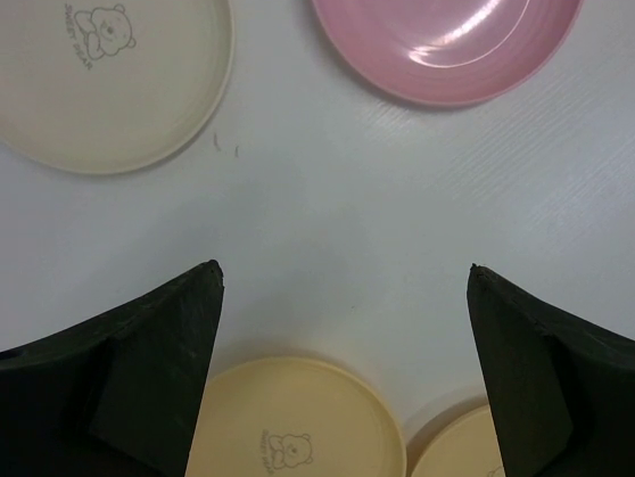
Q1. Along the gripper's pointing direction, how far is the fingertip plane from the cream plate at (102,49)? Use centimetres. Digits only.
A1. 21.8

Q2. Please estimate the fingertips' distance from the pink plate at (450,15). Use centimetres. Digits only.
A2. 25.7

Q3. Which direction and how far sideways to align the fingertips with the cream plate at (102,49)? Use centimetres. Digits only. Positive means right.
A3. -18.2

